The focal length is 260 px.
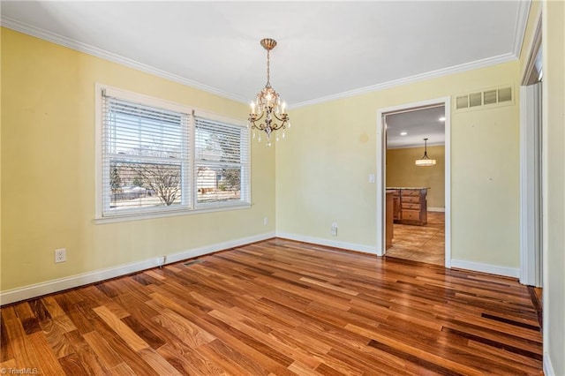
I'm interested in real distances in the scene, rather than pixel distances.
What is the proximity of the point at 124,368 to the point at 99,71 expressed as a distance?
2.83m

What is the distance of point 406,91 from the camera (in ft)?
11.5

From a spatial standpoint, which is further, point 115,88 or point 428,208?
point 428,208

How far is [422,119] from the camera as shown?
218 inches

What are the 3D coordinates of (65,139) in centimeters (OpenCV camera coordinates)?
(-215, -49, 254)

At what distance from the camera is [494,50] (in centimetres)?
271

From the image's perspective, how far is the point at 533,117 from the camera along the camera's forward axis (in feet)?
8.60

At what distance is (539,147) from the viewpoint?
2.60 m

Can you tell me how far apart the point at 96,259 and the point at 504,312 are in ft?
12.7

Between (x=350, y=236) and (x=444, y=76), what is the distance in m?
2.51

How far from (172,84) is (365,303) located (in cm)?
343

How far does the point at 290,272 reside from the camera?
3.07m

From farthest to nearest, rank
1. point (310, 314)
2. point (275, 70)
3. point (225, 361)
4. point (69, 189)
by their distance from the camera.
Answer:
point (275, 70)
point (69, 189)
point (310, 314)
point (225, 361)

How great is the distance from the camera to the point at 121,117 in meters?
2.94

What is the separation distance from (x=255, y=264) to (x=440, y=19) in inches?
127

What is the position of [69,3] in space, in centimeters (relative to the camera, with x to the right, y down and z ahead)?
(-168, -145, 202)

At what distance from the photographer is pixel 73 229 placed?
2594mm

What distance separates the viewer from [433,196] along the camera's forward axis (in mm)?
9484

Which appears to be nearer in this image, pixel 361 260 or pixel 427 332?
pixel 427 332

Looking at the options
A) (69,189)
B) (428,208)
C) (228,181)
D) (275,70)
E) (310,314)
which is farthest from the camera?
(428,208)

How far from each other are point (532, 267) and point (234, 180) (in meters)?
3.88

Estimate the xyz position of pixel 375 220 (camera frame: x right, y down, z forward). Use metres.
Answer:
(1.38, 0.48, 3.79)

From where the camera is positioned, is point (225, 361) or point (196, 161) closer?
point (225, 361)
